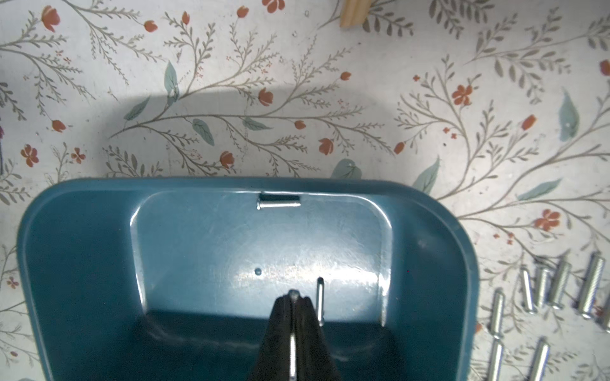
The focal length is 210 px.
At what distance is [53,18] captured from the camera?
163 mm

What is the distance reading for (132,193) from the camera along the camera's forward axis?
0.168 metres

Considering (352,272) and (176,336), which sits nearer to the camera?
(352,272)

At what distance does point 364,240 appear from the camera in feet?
0.544

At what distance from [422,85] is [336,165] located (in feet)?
0.254

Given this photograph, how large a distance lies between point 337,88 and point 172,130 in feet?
0.429

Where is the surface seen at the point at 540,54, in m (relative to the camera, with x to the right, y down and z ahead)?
(0.159, -0.080, 0.139)

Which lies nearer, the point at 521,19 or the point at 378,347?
the point at 521,19

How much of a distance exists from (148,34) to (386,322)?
10.97 inches

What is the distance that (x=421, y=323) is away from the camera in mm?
141

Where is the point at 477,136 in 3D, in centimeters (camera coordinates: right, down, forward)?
(12.7, -3.3, 15.0)

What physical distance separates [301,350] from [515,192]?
18.4cm

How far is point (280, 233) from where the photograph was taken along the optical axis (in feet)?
0.561

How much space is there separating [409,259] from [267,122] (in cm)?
14.1

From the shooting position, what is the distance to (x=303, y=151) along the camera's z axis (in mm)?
163

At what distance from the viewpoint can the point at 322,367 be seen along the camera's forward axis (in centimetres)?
6.0

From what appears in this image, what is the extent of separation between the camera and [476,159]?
0.500 ft

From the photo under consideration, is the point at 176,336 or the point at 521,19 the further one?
the point at 176,336

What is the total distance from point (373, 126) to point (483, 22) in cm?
9.0

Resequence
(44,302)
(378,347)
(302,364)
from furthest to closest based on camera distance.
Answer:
(378,347) → (44,302) → (302,364)

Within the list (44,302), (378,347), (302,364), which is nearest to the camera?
(302,364)

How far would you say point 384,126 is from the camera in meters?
0.155

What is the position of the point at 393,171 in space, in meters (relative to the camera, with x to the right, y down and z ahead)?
(0.072, -0.010, 0.159)
